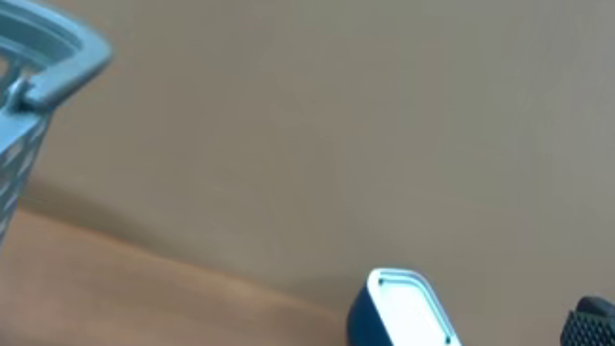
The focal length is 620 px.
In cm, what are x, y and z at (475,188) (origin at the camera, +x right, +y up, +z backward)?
(19.2, -1.6, -72.7)

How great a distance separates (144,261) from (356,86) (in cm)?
30.6

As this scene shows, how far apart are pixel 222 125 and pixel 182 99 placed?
2.05 inches

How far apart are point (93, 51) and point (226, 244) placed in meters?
0.41

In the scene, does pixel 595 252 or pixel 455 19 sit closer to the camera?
pixel 455 19

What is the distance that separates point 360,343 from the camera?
67.0 centimetres

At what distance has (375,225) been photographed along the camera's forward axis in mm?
734

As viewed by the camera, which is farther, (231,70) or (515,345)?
(515,345)

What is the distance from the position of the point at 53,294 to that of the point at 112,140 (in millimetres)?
173

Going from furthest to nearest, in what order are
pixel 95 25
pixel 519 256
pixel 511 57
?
pixel 519 256
pixel 511 57
pixel 95 25

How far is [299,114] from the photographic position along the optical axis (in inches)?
26.40

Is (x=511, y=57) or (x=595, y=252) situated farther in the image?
(x=595, y=252)

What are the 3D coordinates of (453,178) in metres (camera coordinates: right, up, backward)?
(0.165, -0.005, -0.719)

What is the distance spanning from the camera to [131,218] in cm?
69.9

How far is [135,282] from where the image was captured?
2.128ft

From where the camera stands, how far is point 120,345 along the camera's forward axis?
556 millimetres

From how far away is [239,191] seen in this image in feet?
2.30

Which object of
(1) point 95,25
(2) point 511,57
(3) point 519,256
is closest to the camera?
(1) point 95,25

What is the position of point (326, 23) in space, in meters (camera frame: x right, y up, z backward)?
(0.019, 0.156, -0.634)

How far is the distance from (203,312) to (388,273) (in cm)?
20.4

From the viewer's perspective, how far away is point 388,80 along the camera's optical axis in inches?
26.18

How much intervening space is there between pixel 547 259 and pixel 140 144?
0.50 meters

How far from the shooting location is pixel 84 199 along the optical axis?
684 mm
